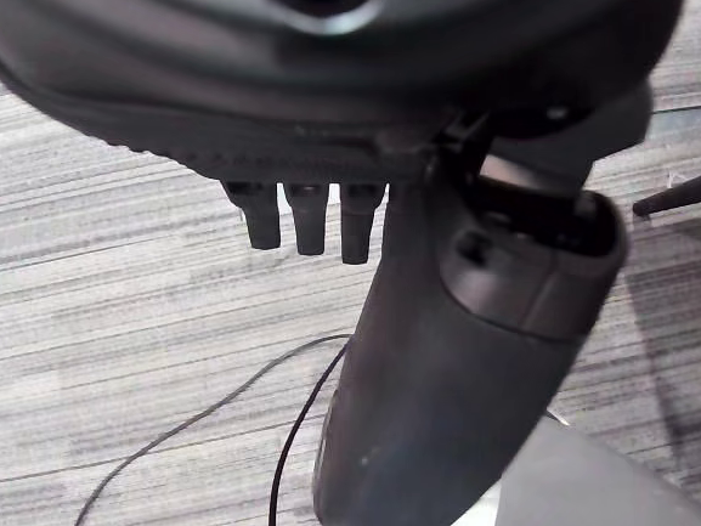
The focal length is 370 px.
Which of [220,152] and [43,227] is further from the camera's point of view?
[43,227]

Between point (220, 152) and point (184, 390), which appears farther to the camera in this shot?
point (184, 390)

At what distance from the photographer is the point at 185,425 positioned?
21.57 inches

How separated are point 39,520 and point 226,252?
0.48 metres

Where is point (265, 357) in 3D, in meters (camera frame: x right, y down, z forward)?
(-0.128, 0.143, 0.552)

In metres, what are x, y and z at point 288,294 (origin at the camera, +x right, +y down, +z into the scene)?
(-0.095, 0.048, 0.560)

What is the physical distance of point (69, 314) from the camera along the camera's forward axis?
57.3cm

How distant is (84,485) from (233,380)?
0.27m

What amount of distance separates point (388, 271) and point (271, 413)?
1.746ft

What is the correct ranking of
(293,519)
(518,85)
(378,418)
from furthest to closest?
(293,519) → (378,418) → (518,85)

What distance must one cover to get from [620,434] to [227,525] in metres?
0.59

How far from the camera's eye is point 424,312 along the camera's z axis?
0.06 meters

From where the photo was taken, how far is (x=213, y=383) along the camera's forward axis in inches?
21.69

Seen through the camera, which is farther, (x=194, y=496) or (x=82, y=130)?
(x=194, y=496)

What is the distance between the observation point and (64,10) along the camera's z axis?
0.128ft

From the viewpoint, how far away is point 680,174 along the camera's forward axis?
0.56 m

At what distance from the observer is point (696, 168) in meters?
0.56

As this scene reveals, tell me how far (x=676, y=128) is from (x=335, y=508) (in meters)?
0.76

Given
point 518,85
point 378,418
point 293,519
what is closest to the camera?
point 518,85

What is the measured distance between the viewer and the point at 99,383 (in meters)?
0.56

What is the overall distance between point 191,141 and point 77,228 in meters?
0.67

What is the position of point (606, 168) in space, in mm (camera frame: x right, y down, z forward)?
(407, -151, 566)

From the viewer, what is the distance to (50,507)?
54.0cm
